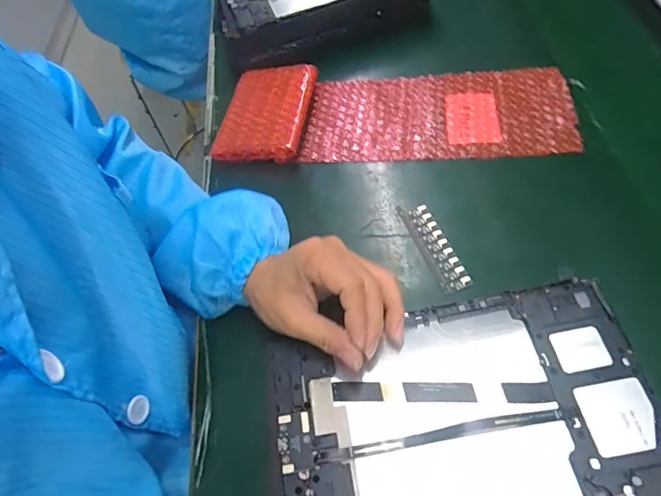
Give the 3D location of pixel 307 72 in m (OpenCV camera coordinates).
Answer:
(-0.025, -0.189, 0.505)

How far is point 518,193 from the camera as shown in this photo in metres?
0.41

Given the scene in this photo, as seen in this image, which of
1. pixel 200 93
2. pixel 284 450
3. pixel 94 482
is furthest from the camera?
pixel 200 93

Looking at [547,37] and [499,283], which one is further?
[547,37]

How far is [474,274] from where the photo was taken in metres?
0.38

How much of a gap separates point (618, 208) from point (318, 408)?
29.1 centimetres

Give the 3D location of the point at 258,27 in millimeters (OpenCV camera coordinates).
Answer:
(-80, -245, 523)

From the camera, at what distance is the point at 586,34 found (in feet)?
1.80

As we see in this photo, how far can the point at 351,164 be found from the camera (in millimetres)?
462

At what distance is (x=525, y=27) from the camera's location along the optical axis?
55.4 centimetres

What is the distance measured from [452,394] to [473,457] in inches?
2.08

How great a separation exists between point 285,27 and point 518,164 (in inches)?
11.52

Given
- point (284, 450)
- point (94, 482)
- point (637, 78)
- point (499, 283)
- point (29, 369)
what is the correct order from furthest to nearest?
point (637, 78) → point (499, 283) → point (284, 450) → point (94, 482) → point (29, 369)

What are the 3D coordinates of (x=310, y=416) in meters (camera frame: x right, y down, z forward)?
(-0.013, 0.113, 0.315)

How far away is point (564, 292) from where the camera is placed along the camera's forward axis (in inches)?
13.18

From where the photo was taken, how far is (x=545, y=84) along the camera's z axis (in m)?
0.47

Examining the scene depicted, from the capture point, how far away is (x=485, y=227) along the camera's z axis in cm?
39.8

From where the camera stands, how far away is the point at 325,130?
19.24 inches

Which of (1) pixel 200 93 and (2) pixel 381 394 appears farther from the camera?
(1) pixel 200 93

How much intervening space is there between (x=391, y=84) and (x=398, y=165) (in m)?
0.11

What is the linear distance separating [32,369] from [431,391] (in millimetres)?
231

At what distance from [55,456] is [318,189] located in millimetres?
299
